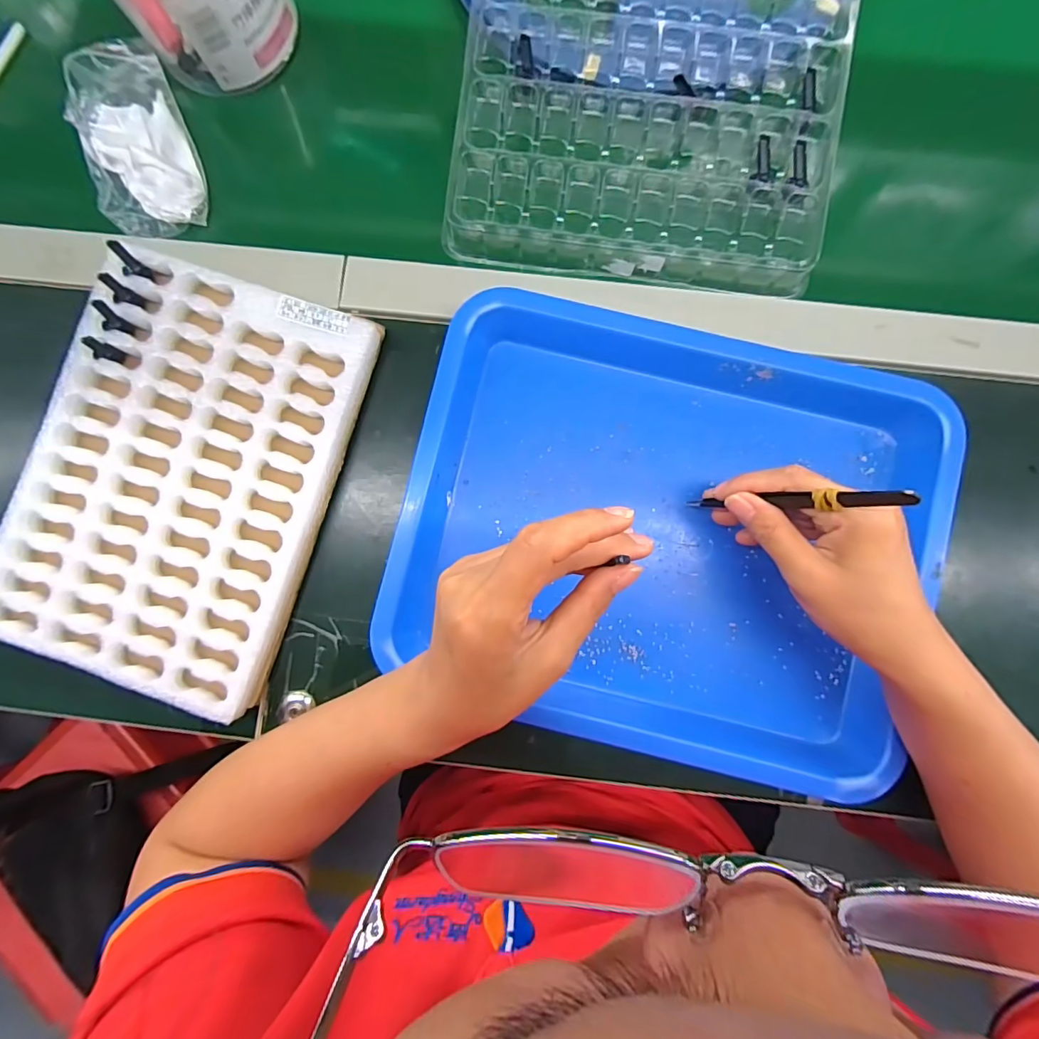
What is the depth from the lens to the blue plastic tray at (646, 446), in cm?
32.1
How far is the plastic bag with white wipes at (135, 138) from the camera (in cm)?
35.5
